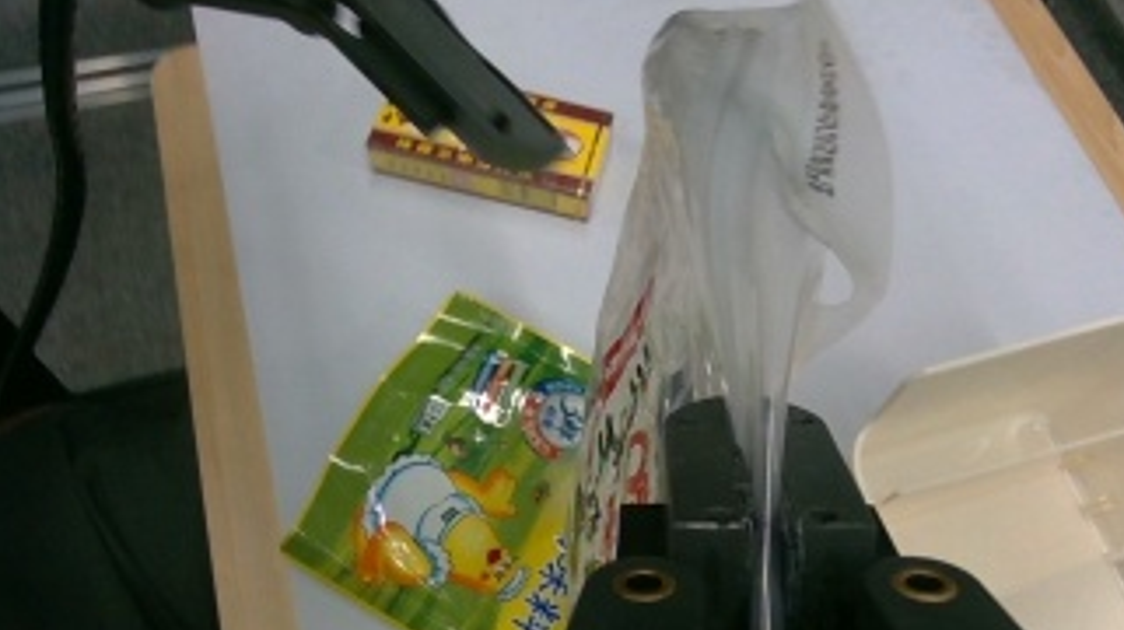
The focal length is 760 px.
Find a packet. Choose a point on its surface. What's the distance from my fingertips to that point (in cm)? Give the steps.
Where the fingertips would meet: at (730, 456), depth ≈ 11.2 cm
Packet: at (428, 533), depth ≈ 32.5 cm
Forward = object depth − fingertip depth = 32.5 − 11.2 = 21.3 cm
Right of the fingertips ≈ -11.2 cm
Down from the fingertips ≈ 4.5 cm
Distance = √(forward² + right² + down²) = √(21.3² + (-11.2)² + 4.5²) = 24.5 cm
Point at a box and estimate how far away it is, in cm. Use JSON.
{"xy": [428, 159], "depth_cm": 39.7}
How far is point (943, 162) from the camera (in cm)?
46.0
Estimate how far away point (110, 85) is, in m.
1.15
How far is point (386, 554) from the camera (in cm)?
32.3
